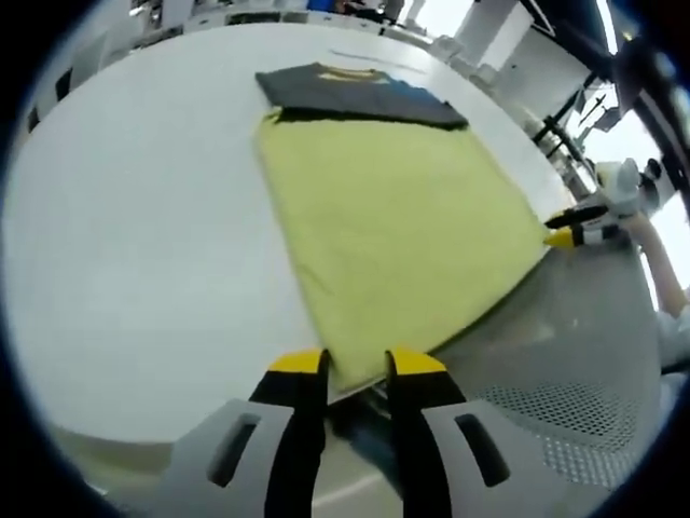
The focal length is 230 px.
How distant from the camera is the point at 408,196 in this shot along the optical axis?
19.7 cm

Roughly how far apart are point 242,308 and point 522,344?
0.265 m

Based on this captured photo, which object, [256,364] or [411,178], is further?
[411,178]

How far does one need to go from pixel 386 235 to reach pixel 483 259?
103 millimetres

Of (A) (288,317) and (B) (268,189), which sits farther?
(B) (268,189)

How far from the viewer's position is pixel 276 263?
13.6 cm

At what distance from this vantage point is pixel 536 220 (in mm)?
277

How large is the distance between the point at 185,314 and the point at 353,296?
4.14 inches

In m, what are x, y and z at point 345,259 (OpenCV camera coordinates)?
(-0.006, 0.004, 0.150)

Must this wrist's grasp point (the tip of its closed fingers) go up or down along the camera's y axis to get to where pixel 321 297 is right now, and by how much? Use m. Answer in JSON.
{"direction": "up", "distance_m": 0.024}

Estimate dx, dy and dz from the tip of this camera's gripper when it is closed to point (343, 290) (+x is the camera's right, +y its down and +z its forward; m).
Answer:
(-0.004, -0.027, 0.016)

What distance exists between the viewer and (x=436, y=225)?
0.192 meters

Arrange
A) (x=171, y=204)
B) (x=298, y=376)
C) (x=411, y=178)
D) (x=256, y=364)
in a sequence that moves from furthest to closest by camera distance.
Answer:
(x=411, y=178) > (x=171, y=204) > (x=256, y=364) > (x=298, y=376)

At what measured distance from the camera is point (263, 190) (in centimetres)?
15.8

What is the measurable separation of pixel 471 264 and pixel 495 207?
114 millimetres

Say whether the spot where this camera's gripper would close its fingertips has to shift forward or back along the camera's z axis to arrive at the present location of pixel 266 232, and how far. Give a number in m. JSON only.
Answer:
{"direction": "forward", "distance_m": 0.020}

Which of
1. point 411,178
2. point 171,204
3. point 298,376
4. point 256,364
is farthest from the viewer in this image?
point 411,178

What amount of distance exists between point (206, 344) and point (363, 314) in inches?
3.81

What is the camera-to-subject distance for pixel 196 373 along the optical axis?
92 mm

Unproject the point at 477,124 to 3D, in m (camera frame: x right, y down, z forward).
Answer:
(0.269, -0.281, 0.390)

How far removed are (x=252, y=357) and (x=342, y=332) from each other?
0.054 metres

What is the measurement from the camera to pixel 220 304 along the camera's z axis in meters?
0.114

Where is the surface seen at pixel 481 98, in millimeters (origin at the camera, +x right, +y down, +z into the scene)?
(466, -566, 600)

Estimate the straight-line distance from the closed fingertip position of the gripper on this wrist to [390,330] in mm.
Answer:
29

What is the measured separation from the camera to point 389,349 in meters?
0.131

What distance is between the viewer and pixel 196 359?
0.313ft
